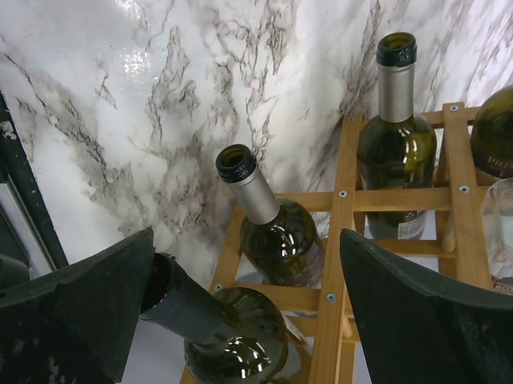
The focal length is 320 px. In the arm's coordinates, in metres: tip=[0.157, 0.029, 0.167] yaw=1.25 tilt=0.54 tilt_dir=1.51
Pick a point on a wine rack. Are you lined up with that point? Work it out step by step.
Wine rack: pixel (454, 199)
Spot straight below the gripper: (152, 106)
Gap right in the image ≈ 0.199 m
Gap up in the image ≈ -0.074 m
Image right, in the arm's axes = (cos(yaw), sin(yaw)) = (cos(1.25), sin(1.25)) = (0.315, 0.949)
Image up, in the arm's axes = (-sin(yaw), cos(yaw)) = (-0.949, 0.315)
Move = gap right * image right + gap up * image up = 0.199 * (0.315, 0.949) + (-0.074) * (-0.949, 0.315) = (0.133, 0.166) m
Target = tip + move = (0.157, 0.029) + (0.133, 0.166) = (0.290, 0.195) m
Distance to move = sqrt(0.133^2 + 0.166^2) = 0.213 m
Lined up (within 0.02 m)? 0.213 >= 0.02, so no
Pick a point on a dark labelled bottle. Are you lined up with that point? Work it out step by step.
Dark labelled bottle: pixel (280, 240)
Spot straight below the gripper: (152, 106)
Gap right in the image ≈ 0.060 m
Gap up in the image ≈ -0.102 m
Image right, in the arm's axes = (cos(yaw), sin(yaw)) = (cos(1.25), sin(1.25)) = (0.315, 0.949)
Image up, in the arm's axes = (-sin(yaw), cos(yaw)) = (-0.949, 0.315)
Move = gap right * image right + gap up * image up = 0.060 * (0.315, 0.949) + (-0.102) * (-0.949, 0.315) = (0.116, 0.025) m
Target = tip + move = (0.157, 0.029) + (0.116, 0.025) = (0.273, 0.054) m
Distance to move = sqrt(0.116^2 + 0.025^2) = 0.119 m
Lined up (within 0.02 m)? 0.119 >= 0.02, so no
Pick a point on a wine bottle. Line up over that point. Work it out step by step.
Wine bottle: pixel (397, 139)
Spot straight below the gripper: (152, 106)
Gap right in the image ≈ 0.193 m
Gap up in the image ≈ -0.047 m
Image right, in the arm's axes = (cos(yaw), sin(yaw)) = (cos(1.25), sin(1.25)) = (0.315, 0.949)
Image up, in the arm's axes = (-sin(yaw), cos(yaw)) = (-0.949, 0.315)
Move = gap right * image right + gap up * image up = 0.193 * (0.315, 0.949) + (-0.047) * (-0.949, 0.315) = (0.105, 0.168) m
Target = tip + move = (0.157, 0.029) + (0.105, 0.168) = (0.262, 0.197) m
Distance to move = sqrt(0.105^2 + 0.168^2) = 0.198 m
Lined up before moving (within 0.02 m)? 0.198 >= 0.02, so no
